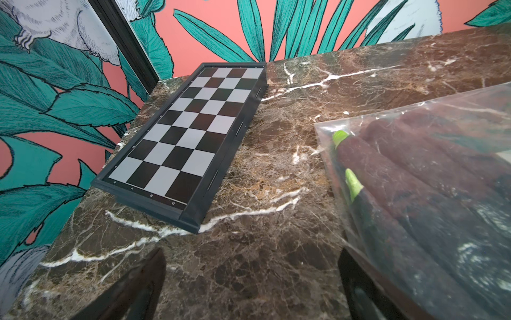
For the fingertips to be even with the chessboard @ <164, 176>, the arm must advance ninety-three millimetres.
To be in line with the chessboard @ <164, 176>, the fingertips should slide eighty-nine millimetres left.
